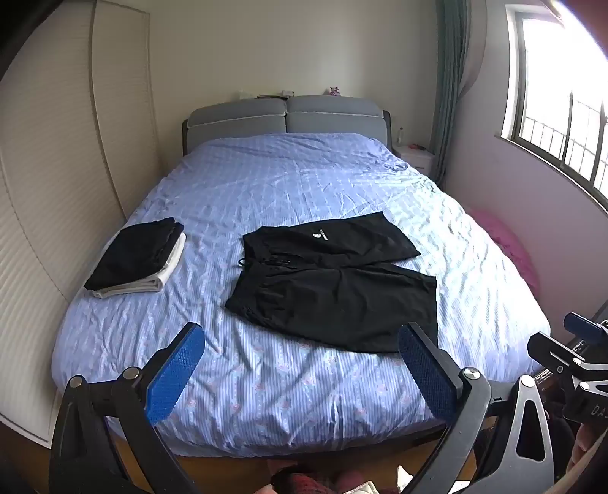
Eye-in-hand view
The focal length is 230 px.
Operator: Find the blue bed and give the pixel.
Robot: <266, 190>
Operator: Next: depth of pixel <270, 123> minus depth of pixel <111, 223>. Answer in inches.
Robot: Pixel <270, 123> is 13.4 in farther back.
